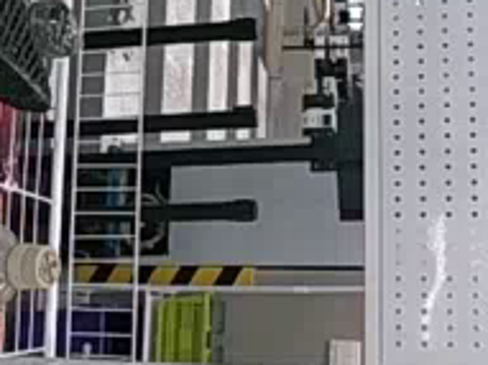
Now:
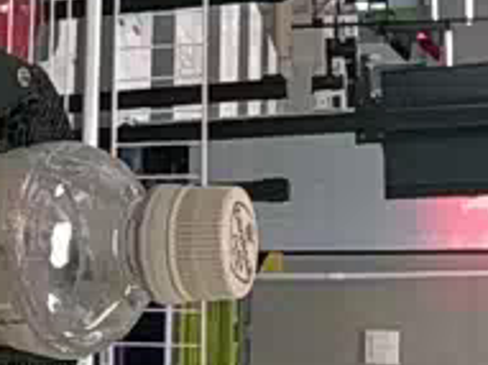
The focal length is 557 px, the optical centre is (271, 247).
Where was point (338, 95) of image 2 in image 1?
[328, 113]
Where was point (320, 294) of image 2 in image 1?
[290, 306]
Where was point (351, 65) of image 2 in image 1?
[342, 84]
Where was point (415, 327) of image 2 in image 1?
hidden
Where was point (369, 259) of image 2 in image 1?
[335, 274]
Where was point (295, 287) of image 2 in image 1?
[266, 299]
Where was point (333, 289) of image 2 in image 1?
[301, 302]
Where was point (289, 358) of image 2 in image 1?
out of view
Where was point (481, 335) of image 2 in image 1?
hidden
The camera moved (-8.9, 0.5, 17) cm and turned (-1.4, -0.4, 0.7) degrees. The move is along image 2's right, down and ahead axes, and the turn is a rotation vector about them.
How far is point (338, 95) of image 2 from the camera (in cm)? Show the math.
In image 1: (328, 113)
Lens distortion: small
Corrected for the turn = (328, 113) rotated by (1.4, 0.4, -0.7) degrees = (331, 98)
Disparity in x = 331 - 338 = -7 px, too small to triangulate
Depth by eye ≈ 812.0 cm
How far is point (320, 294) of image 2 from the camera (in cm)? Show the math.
In image 1: (290, 306)
Lens distortion: small
Corrected for the turn = (290, 306) rotated by (1.4, 0.4, -0.7) degrees = (294, 292)
Disparity in x = 294 - 320 = -26 px
Pixels from centre = 294 - 271 = 23 px
Depth = (focal length * move right - pixels from centre * move ahead) / disparity = (557 * (-8.9) - 23 * 17) / (-26) = (-4957.3 - 391) / (-26) = -5348.3 / (-26) = 205.7 cm
